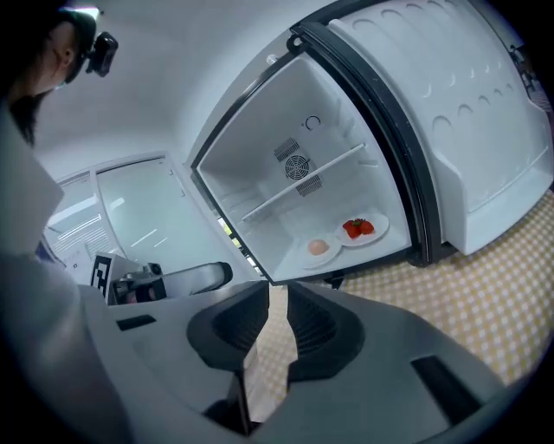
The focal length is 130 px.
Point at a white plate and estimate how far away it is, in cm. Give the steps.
Location: (308, 261)
Opposite edges: (300, 261), (338, 239)
Apparent size = sqrt((338 - 300)^2 + (261 - 239)^2) = 44 px
Physical size ≈ 13.2 cm
Distance = focal length * physical size / apparent size = 130 * 13.2 / 44 = 39.0 cm
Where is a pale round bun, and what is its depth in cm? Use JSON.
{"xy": [318, 247], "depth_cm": 36.1}
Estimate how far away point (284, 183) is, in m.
0.477
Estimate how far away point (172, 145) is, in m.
1.476
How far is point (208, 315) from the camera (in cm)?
5.2
